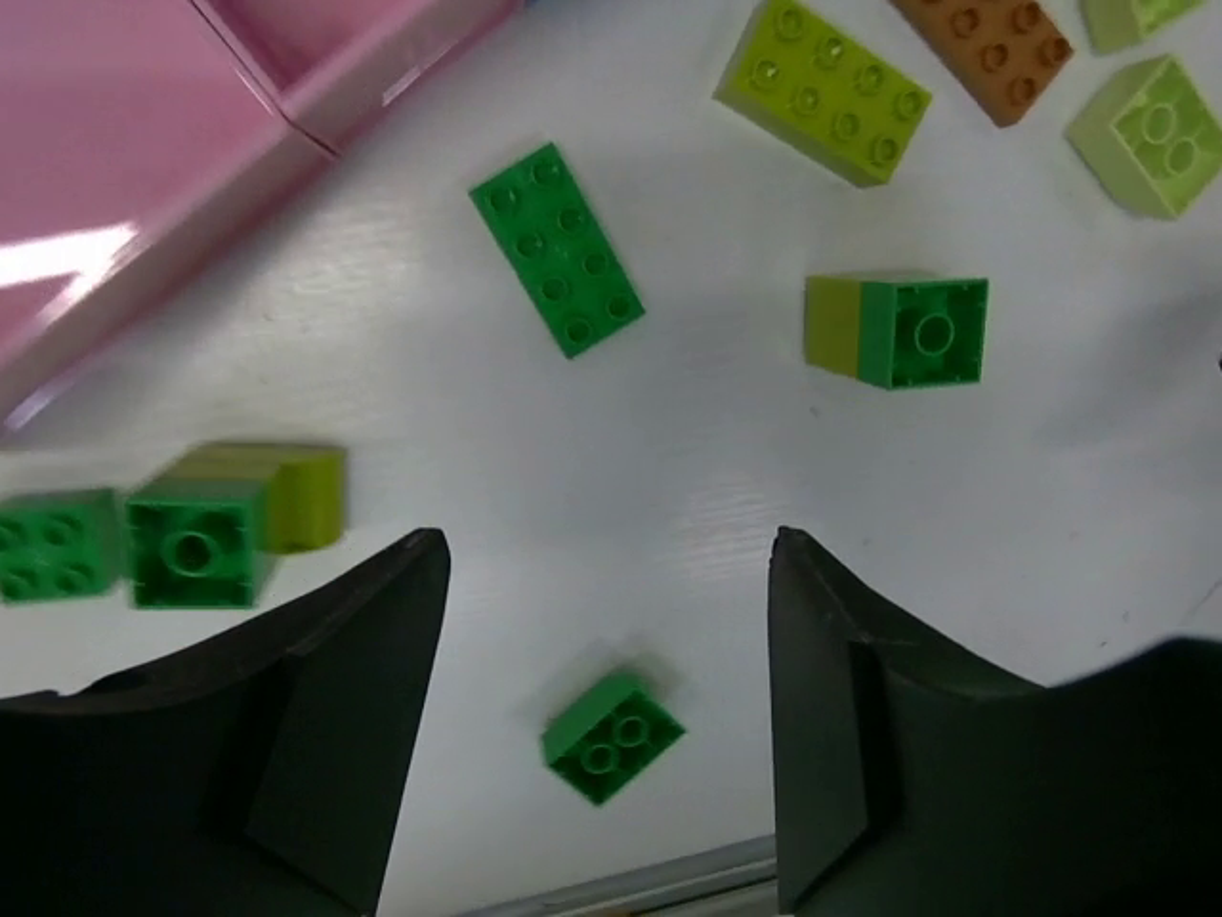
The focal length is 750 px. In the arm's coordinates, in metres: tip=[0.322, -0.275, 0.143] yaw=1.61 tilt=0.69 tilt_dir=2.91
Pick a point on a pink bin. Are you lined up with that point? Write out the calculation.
Pink bin: at (134, 134)
Spot straight below the gripper: (520, 434)
Error right in the image: about -0.112 m
Error up in the image: about 0.095 m
Image right, in the arm's axes = (cos(yaw), sin(yaw)) = (cos(1.61), sin(1.61)) = (-0.039, 0.999)
Image up, in the arm's axes = (-sin(yaw), cos(yaw)) = (-0.999, -0.039)
Move = error right * image right + error up * image up = -0.112 * (-0.039, 0.999) + 0.095 * (-0.999, -0.039) = (-0.091, -0.116) m
Goal = tip + move = (0.322, -0.275) + (-0.091, -0.116) = (0.231, -0.391) m
Distance to move = sqrt((-0.091)^2 + (-0.116)^2) = 0.147 m
Lined up (within 0.02 m)? 0.147 >= 0.02, so no
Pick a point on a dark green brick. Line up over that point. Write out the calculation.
Dark green brick: at (558, 249)
Spot straight below the gripper: (520, 434)
Error right in the image: about 0.013 m
Error up in the image: about 0.064 m
Image right, in the arm's axes = (cos(yaw), sin(yaw)) = (cos(1.61), sin(1.61)) = (-0.039, 0.999)
Image up, in the arm's axes = (-sin(yaw), cos(yaw)) = (-0.999, -0.039)
Move = error right * image right + error up * image up = 0.013 * (-0.039, 0.999) + 0.064 * (-0.999, -0.039) = (-0.064, 0.010) m
Goal = tip + move = (0.322, -0.275) + (-0.064, 0.010) = (0.258, -0.265) m
Distance to move = sqrt((-0.064)^2 + 0.010^2) = 0.065 m
Already lined up (within 0.02 m)? 0.065 >= 0.02, so no
